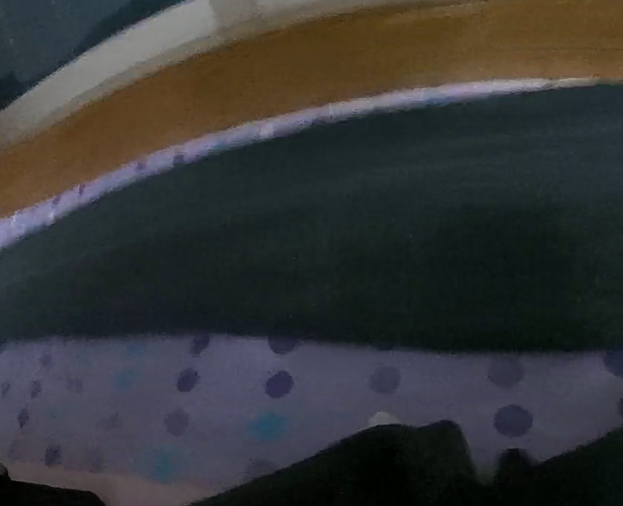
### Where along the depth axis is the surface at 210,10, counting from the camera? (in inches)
17.6

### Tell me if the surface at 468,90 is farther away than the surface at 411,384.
Yep

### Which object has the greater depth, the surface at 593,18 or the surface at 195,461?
surface at 593,18

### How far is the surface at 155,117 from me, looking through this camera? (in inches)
16.0

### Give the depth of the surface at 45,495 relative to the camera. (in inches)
5.3

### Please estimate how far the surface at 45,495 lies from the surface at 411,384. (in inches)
5.8

